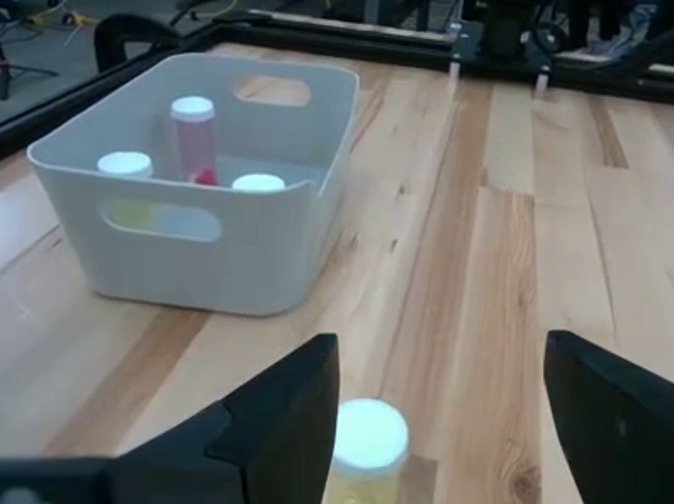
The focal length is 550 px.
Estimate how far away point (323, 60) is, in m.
0.71
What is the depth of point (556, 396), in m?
0.10
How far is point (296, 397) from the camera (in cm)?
7.7
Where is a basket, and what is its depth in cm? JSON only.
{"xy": [226, 248], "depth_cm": 27.0}
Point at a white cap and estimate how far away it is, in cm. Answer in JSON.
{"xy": [372, 428], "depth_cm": 18.2}
